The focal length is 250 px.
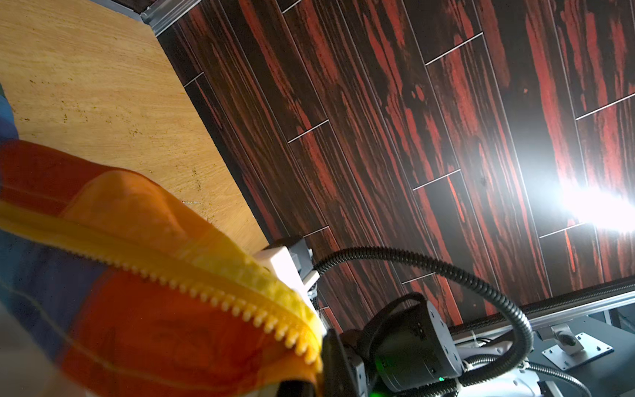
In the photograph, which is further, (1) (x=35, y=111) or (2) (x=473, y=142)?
(2) (x=473, y=142)

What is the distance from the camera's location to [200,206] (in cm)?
45.7

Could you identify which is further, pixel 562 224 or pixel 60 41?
pixel 562 224

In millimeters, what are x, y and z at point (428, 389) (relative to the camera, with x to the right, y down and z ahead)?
(89, 144, 199)

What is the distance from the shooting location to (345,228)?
0.650m

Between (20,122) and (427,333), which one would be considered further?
(20,122)

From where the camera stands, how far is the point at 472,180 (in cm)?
57.0

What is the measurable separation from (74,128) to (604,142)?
35.88 inches

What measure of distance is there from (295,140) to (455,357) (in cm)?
50.1

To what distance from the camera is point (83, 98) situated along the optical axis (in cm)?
33.4

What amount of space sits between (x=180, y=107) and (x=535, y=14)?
0.702m

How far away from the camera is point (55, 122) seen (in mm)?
291

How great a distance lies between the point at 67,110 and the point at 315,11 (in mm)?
455

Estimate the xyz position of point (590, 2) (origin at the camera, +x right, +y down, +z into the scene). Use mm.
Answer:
(485, -329, 454)

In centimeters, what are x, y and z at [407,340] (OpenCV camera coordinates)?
(7.4, 10.9, 20.4)

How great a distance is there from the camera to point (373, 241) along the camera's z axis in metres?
0.649

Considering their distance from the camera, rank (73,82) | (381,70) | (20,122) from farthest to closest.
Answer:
(381,70)
(73,82)
(20,122)

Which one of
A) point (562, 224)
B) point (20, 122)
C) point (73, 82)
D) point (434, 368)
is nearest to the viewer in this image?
point (434, 368)

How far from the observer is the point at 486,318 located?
0.681 meters

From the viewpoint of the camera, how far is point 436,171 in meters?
0.575

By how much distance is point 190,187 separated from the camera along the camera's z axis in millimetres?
454

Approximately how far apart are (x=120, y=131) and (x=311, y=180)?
0.382 m

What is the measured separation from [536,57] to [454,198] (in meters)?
0.292
